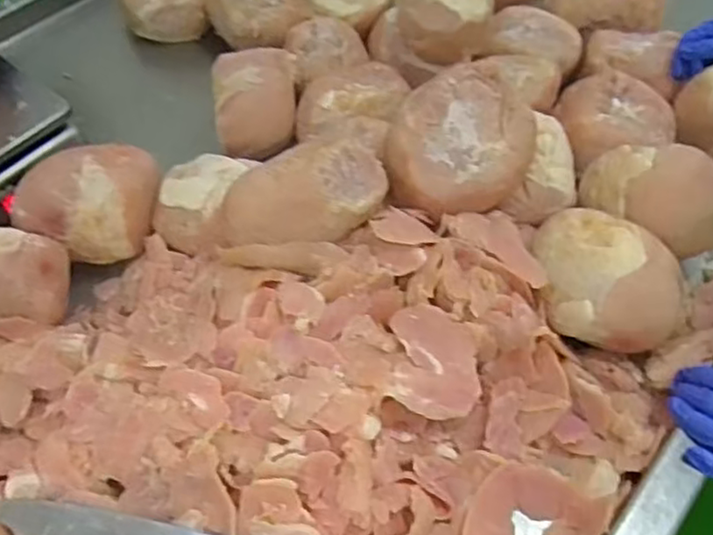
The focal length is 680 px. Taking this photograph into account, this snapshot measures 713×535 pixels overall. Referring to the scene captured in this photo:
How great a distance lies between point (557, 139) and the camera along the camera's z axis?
2.350 ft

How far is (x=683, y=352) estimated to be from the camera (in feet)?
2.022

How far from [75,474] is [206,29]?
25.94 inches

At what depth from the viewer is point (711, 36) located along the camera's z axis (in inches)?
30.20

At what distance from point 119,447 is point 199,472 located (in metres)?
0.077

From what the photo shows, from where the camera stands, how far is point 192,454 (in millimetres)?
523

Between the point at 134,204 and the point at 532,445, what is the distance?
448 mm

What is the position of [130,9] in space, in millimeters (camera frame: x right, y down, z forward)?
(-311, -355, 935)

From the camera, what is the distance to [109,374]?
579 mm

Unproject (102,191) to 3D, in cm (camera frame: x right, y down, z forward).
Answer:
(-25.6, -7.6, 68.4)

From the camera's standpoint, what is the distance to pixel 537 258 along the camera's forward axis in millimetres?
650

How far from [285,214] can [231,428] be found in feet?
0.635

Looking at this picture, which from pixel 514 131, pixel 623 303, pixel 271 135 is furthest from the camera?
pixel 271 135

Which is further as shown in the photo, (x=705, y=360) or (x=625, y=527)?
(x=705, y=360)

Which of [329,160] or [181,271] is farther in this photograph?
[181,271]

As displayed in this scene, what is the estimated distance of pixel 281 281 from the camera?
0.615 metres

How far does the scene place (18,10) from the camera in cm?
97.8

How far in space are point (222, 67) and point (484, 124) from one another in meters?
0.330

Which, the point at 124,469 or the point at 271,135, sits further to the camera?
the point at 271,135

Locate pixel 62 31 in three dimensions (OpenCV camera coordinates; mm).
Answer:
(-423, -340, 978)

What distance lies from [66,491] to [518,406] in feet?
1.247

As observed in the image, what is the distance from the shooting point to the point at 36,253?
2.060 feet

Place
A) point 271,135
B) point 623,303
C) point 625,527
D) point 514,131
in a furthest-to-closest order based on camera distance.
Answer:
point 271,135, point 514,131, point 623,303, point 625,527
